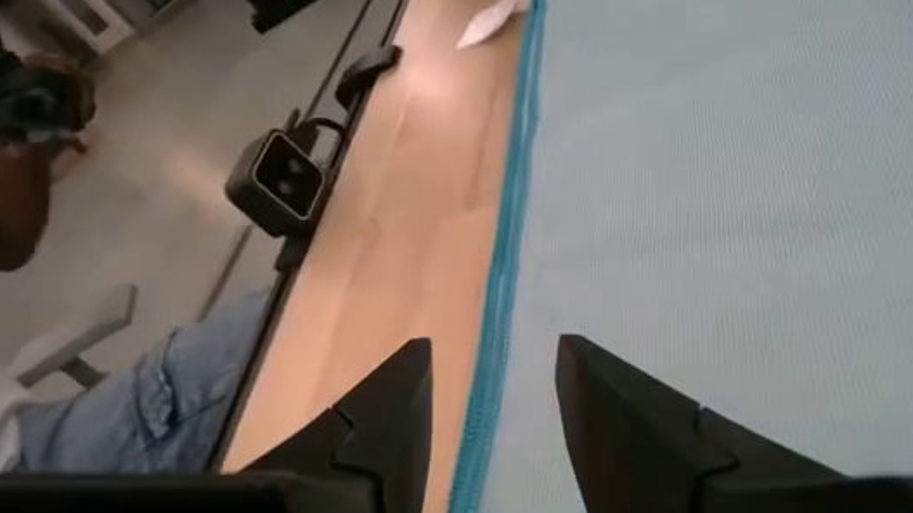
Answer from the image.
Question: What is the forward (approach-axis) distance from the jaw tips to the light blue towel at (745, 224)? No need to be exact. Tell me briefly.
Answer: That'd be 8 cm.

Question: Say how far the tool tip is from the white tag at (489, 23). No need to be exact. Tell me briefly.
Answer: Estimated at 32 cm.

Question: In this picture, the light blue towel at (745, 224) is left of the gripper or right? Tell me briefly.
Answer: Right, no doubt.

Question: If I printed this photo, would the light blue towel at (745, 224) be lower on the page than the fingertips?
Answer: No.

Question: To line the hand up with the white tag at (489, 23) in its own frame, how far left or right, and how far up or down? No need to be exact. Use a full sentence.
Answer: It's 2 cm to the right and 7 cm up in the gripper's frame.

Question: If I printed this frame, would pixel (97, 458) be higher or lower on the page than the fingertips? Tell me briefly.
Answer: In the frame, pixel (97, 458) appears lower than the fingertips.

